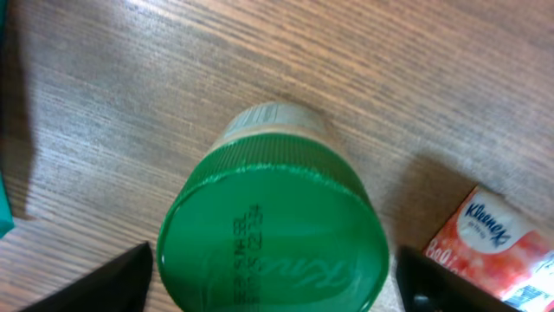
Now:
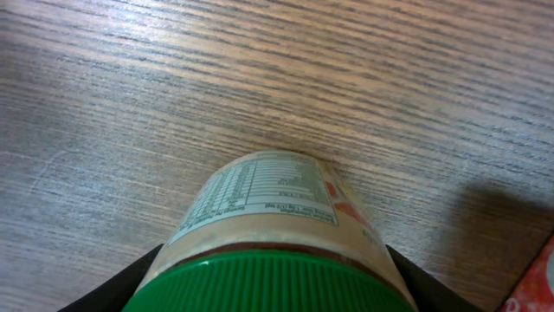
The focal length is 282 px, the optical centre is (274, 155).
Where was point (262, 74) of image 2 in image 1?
[288, 50]
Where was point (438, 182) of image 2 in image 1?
[398, 149]
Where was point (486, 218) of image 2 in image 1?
[427, 180]
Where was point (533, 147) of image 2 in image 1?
[464, 133]
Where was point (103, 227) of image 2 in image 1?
[140, 150]
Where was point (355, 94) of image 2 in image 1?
[351, 75]
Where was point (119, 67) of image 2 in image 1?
[180, 25]
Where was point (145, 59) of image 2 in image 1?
[202, 22]
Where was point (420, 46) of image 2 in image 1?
[401, 48]
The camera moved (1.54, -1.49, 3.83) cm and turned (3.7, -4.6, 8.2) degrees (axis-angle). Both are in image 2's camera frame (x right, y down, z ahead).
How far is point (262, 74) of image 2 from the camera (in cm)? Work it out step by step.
Same point in image 1: (288, 50)
Lens distortion: small
Corrected for the turn = (288, 50) rotated by (-3.7, 4.6, -8.2) degrees = (297, 67)
Parallax in x = 297 - 262 = 35 px
Pixels from centre = 297 - 274 = 23 px
Depth = (focal length * move right - pixels from centre * move ahead) / parallax = (282 * 1.54 - 23 * 3.83) / 35 = (434.28 - 88.09) / 35 = 346.19 / 35 = 9.9 cm
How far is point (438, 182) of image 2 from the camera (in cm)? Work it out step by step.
Same point in image 1: (398, 149)
Lens distortion: small
Corrected for the turn = (398, 149) rotated by (-3.7, 4.6, -8.2) degrees = (425, 147)
Parallax in y = 147 - 182 = -35 px
Pixels from centre = 147 - 155 = -8 px
Depth = (focal length * move down - pixels from centre * move ahead) / parallax = (282 * (-1.49) - (-8) * 3.83) / (-35) = (-420.18 - (-30.64)) / (-35) = -389.54 / (-35) = 11.1 cm
